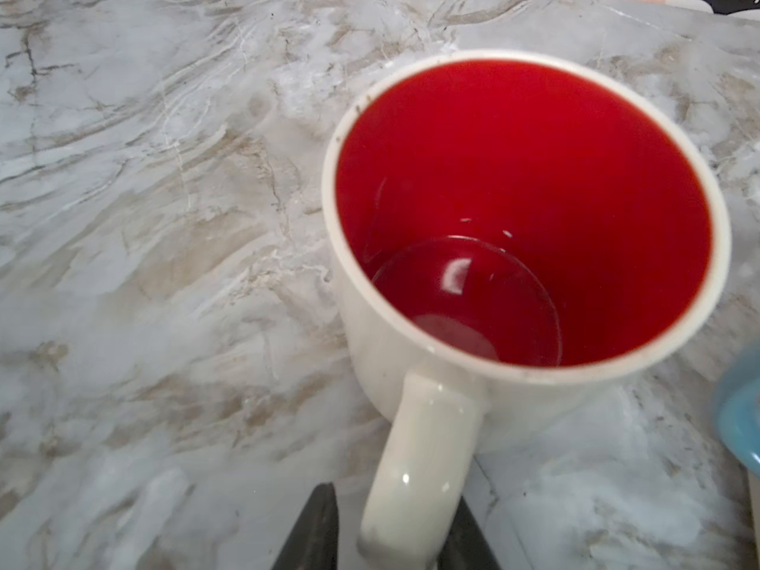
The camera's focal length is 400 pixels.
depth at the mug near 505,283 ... 14.7 cm.
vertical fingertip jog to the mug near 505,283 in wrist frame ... Up 2.0 cm.
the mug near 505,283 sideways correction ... Right 4.2 cm.
